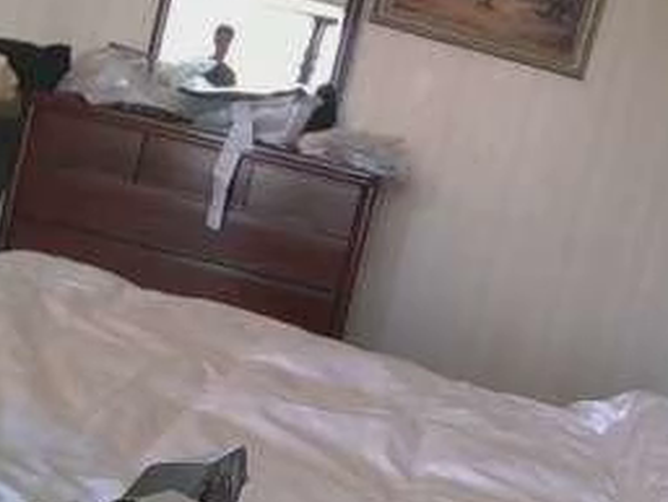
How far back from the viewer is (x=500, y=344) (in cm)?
380.2

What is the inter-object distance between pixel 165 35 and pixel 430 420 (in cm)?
261.0

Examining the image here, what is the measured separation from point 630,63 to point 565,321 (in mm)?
987

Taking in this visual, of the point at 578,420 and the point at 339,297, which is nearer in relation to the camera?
the point at 578,420

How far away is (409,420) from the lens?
4.705 ft

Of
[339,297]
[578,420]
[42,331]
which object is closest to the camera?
[42,331]

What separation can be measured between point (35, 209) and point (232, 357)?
2.032m

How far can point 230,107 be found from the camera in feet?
11.040

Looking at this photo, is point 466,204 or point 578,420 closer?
point 578,420

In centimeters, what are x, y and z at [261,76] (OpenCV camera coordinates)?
(-25.6, -63.4, 373.9)

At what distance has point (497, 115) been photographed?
12.212 feet

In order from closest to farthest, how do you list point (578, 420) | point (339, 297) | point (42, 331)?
point (42, 331), point (578, 420), point (339, 297)

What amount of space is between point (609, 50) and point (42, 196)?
204.3cm

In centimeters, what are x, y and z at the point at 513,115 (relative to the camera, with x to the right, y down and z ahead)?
(66.7, -50.1, 371.6)

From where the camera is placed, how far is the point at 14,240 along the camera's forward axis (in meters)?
3.414

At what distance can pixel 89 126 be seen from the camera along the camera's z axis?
3359mm

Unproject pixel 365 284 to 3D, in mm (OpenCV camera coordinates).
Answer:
(125, 126, 3831)

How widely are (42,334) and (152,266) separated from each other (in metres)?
1.968

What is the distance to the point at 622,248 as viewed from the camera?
3720 millimetres

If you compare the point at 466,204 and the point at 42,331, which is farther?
the point at 466,204

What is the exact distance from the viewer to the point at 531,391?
12.465ft

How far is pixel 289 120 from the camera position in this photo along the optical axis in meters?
3.366

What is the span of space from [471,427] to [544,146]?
2.352m
